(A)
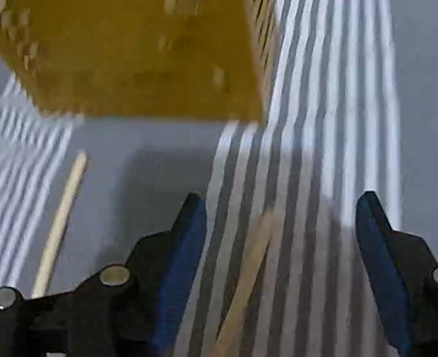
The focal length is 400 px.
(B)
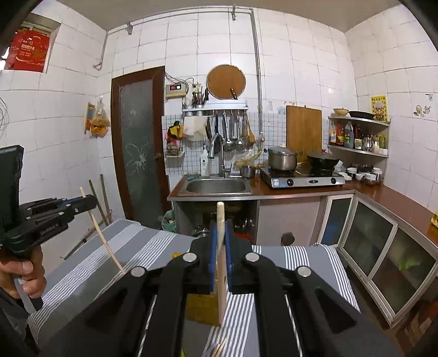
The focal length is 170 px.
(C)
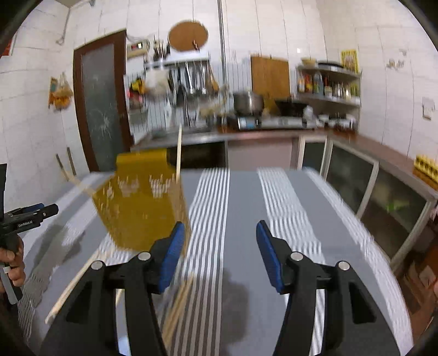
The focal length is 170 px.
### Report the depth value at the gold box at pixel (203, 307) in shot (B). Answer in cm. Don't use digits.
Twenty-seven centimetres

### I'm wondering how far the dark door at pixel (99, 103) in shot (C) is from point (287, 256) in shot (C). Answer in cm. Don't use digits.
One hundred eighty-five centimetres

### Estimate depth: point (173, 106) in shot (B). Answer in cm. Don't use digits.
One hundred forty-five centimetres

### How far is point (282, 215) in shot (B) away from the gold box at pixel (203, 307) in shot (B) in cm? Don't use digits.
One hundred five centimetres

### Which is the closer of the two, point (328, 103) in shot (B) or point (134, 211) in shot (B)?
Point (328, 103) in shot (B)

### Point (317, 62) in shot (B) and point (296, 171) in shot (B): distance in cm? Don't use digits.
One hundred thirty centimetres

